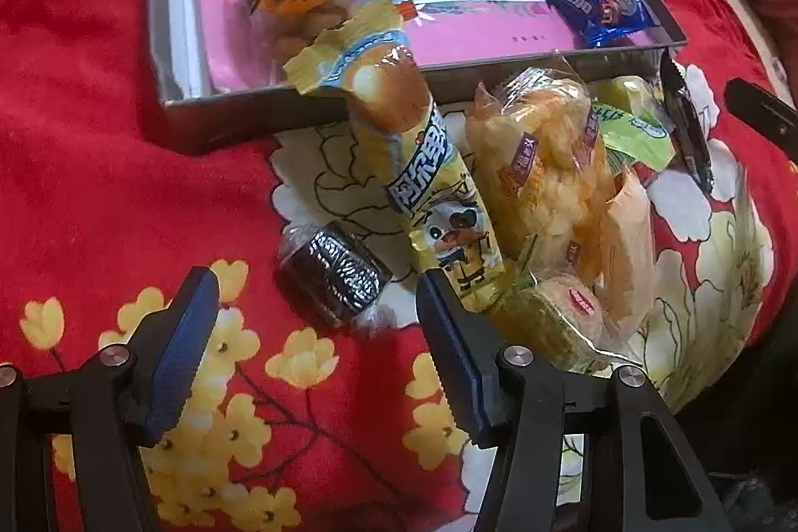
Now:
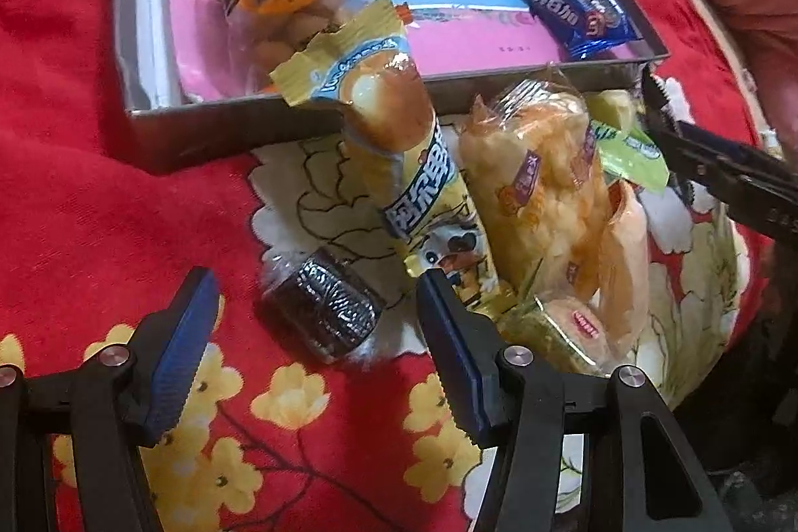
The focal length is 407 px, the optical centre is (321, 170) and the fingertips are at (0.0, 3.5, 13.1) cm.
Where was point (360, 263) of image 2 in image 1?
[372, 238]
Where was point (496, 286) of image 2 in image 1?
[500, 263]
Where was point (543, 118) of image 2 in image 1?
[542, 102]
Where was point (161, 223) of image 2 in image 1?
[191, 199]
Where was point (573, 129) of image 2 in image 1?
[572, 114]
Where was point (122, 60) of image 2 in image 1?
[156, 57]
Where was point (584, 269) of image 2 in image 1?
[586, 251]
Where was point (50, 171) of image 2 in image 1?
[91, 157]
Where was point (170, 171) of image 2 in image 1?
[201, 154]
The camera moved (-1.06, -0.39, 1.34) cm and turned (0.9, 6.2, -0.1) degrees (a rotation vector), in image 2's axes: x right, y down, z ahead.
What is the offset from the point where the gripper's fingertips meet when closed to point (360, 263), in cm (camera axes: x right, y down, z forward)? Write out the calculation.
In image 1: (372, 238)
Lens distortion: small
With the camera's turn undone = (372, 238) rotated by (-0.9, -6.2, 0.1) degrees = (328, 244)
Disparity in x = 328 - 360 = -32 px
Pixels from centre = 328 - 321 = 7 px
Depth = (focal length × move right - pixels from centre × move ahead) / disparity = (407 × (-1.06) - 7 × 1.34) / (-32) = (-431.42 - 9.38) / (-32) = -440.8 / (-32) = 13.8 cm
Right of the camera = (x - centre x) × depth / focal length = (360 - 321) × 13.8 / 407 = 1.3 cm
Down from the camera = (y - centre y) × depth / focal length = (263 - 170) × 13.8 / 407 = 3.2 cm
Offset = (right, down, depth) - fingertips = (1.3, 3.2, 13.8) - (0.0, 3.5, 13.1) = (1.3, -0.3, 0.7) cm
If I closed now, would that point be between the fingertips? maybe
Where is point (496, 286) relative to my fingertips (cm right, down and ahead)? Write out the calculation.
In image 1: (500, 263)
Lens distortion: large, but it has little effect on this depth
With the camera's turn undone = (500, 263) rotated by (-0.9, -6.2, 0.1) degrees = (450, 266)
Disparity in x = 450 - 496 = -46 px
Pixels from centre = 450 - 321 = 129 px
Depth = (focal length × move right - pixels from centre × move ahead) / disparity = (407 × (-1.06) - 129 × 1.34) / (-46) = (-431.42 - 172.86) / (-46) = -604.28 / (-46) = 13.1 cm
Right of the camera ≈ 6.2 cm
Down from the camera ≈ 4.1 cm
Offset = (right, down, depth) - fingertips = (6.2, 4.1, 13.1) - (0.0, 3.5, 13.1) = (6.2, 0.6, 0.0) cm
If I closed now, would that point be between the fingertips? no
